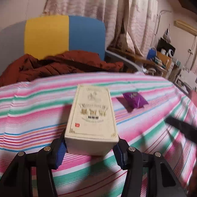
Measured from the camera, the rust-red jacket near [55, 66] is 33.8 cm away.
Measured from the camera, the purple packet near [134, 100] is 19.5 cm away.
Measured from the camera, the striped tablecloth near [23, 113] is 13.2 cm away.
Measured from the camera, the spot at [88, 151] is 9.6 cm away.
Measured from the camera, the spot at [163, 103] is 26.7 cm away.
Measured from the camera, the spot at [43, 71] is 30.2 cm away.
